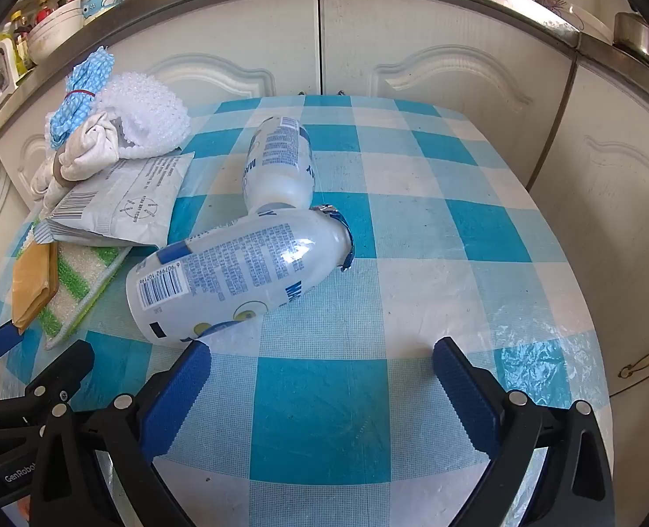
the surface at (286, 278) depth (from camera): 10.3 cm
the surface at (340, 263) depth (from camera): 11.7 cm
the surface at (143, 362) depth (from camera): 10.6 cm
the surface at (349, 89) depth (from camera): 30.8 cm
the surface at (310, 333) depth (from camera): 12.0 cm
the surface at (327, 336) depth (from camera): 11.9 cm
